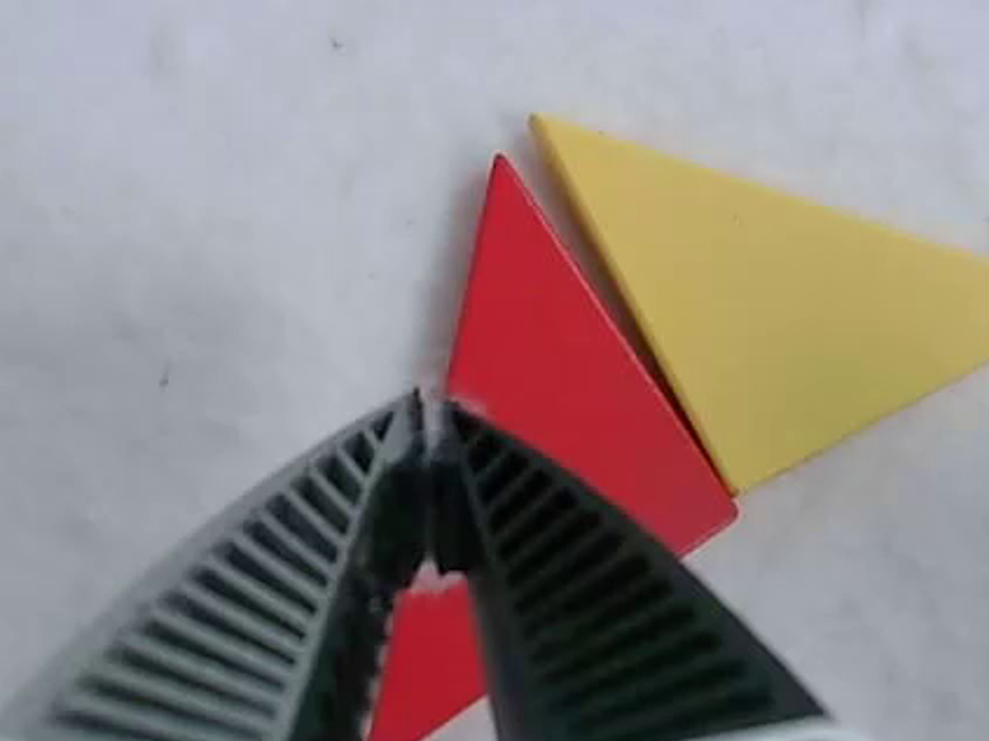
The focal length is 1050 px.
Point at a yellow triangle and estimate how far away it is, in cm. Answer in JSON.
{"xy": [796, 319], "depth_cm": 16.1}
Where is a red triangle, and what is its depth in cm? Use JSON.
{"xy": [545, 365], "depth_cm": 15.6}
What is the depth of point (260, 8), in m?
0.177
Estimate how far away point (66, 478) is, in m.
0.165
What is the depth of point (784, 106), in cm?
17.9
